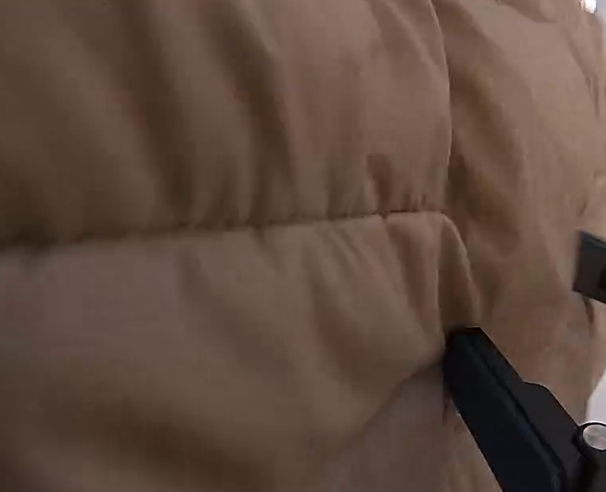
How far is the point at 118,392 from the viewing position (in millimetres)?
64

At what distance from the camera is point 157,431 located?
0.068 metres

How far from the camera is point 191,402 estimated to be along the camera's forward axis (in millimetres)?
71

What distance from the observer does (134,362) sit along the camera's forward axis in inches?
2.58

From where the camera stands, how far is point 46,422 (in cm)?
5.7

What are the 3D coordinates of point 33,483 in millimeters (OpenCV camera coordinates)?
(-35, 34, 54)

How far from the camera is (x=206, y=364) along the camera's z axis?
0.241 feet

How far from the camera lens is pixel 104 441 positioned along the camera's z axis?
6.2cm

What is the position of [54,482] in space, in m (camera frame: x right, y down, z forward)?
(-0.033, 0.034, 0.056)

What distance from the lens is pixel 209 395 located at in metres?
0.073

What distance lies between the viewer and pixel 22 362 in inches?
2.16
